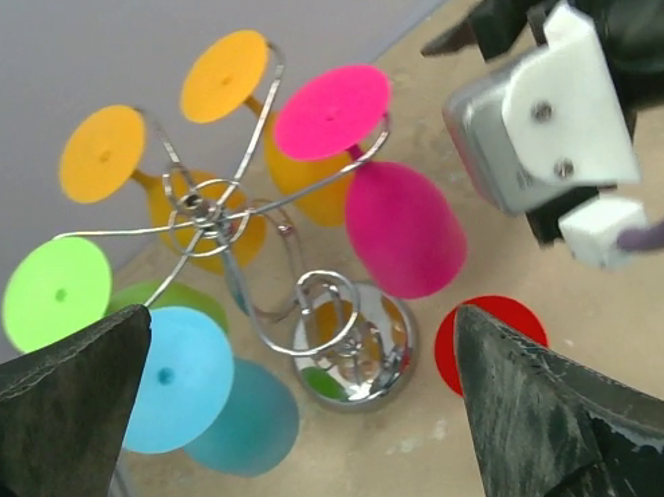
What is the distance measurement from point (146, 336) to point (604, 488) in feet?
0.387

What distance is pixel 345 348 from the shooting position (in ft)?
1.886

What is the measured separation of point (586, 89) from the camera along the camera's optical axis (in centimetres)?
15.4

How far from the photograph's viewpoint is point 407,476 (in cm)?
52.7

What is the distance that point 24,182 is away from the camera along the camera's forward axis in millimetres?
606

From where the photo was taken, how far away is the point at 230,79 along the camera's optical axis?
0.350m

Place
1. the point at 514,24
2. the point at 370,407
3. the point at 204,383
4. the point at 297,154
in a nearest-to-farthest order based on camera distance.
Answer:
the point at 514,24, the point at 204,383, the point at 297,154, the point at 370,407

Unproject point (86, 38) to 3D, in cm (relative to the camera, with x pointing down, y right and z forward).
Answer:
(-22.5, -26.3, 54.5)

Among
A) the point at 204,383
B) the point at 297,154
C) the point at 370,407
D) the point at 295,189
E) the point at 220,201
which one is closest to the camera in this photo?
the point at 204,383

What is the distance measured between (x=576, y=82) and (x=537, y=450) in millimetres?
111

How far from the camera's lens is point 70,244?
32.3 centimetres

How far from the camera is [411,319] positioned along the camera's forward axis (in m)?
0.586

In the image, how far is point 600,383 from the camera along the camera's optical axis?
0.092 metres

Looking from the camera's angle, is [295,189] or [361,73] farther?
[295,189]

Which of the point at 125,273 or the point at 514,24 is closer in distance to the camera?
the point at 514,24

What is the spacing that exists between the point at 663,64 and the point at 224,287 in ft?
1.903

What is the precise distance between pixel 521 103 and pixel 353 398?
46.0 centimetres

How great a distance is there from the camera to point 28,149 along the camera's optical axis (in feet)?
1.915

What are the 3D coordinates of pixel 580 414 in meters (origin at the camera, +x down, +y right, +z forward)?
(0.025, 0.037, 0.078)

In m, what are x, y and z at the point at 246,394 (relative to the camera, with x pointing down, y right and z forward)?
(0.094, -0.055, 0.338)

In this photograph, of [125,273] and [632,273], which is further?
[125,273]

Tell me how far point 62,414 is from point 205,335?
6.98 inches
